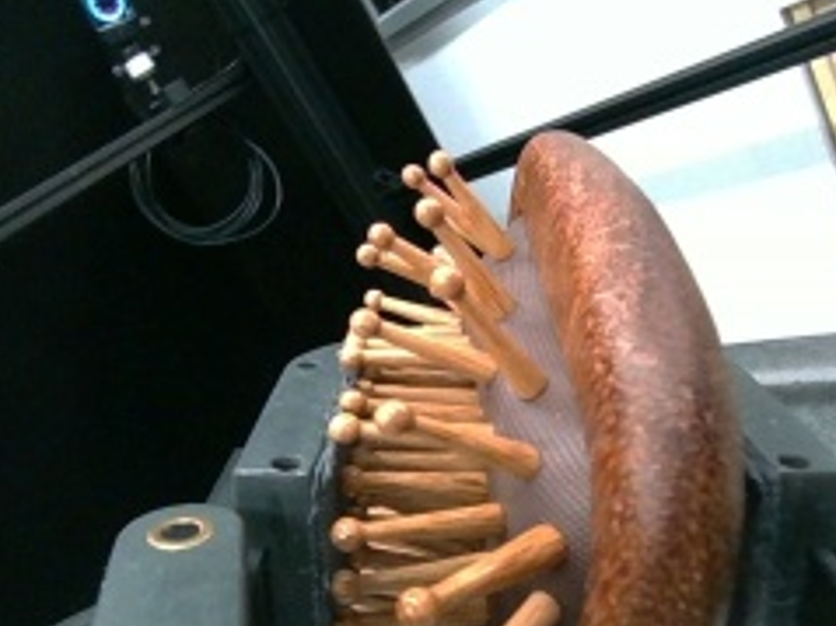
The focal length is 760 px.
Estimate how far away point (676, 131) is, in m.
1.330
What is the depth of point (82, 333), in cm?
122.0
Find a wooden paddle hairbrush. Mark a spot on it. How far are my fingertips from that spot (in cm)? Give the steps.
Where the fingertips would meet: at (498, 414), depth ≈ 11.2 cm
Wooden paddle hairbrush: at (536, 431), depth ≈ 9.2 cm
Forward = object depth - fingertip depth = 9.2 - 11.2 = -2.0 cm
Right of the fingertips ≈ 0.3 cm
Down from the fingertips ≈ 0.1 cm
Straight-line distance = sqrt(forward^2 + right^2 + down^2) = sqrt((-2.0)^2 + 0.3^2 + 0.1^2) = 2.0 cm
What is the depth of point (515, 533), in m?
0.090
